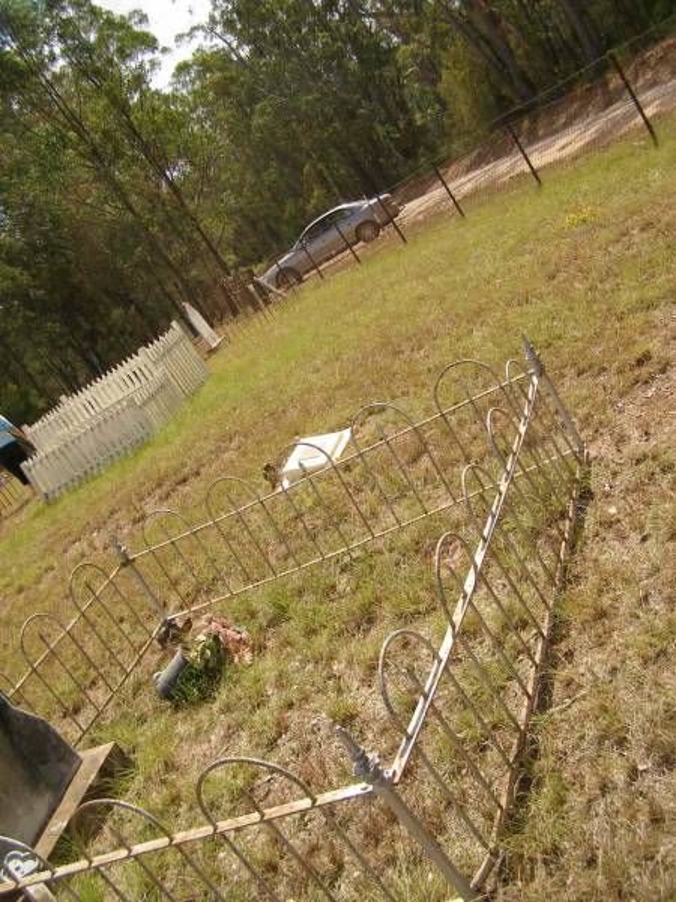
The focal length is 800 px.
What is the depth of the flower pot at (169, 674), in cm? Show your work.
Edge pixels: (180, 649), (159, 698)
True size ~ 32.7 cm
Apparent size = sqrt((180 - 159)**2 + (698 - 649)**2) = 53 px
Depth = focal length * true size / apparent size = 800 * 32.7 / 53 = 493.6 cm
